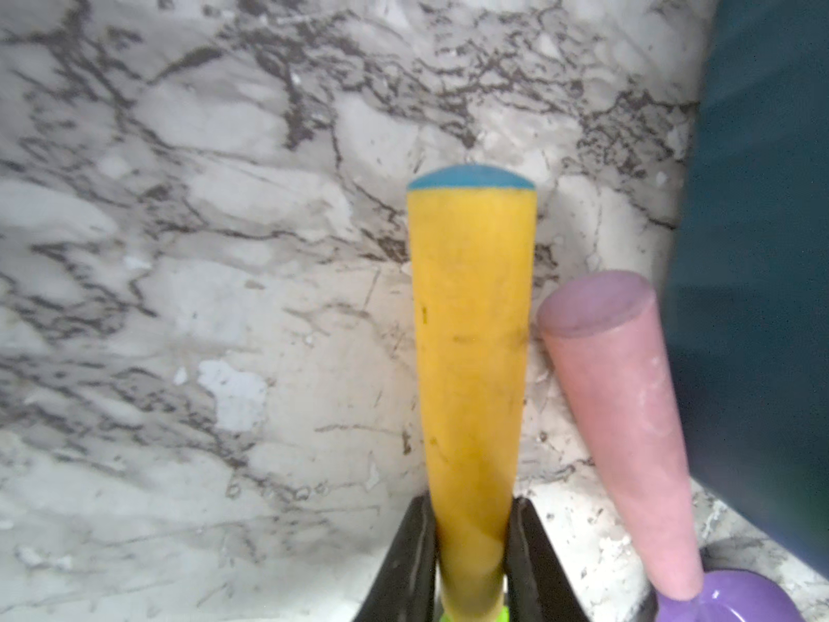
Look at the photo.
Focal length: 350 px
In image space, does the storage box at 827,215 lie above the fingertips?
Yes

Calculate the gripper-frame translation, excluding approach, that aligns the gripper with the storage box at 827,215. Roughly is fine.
Right 3 inches, up 3 inches

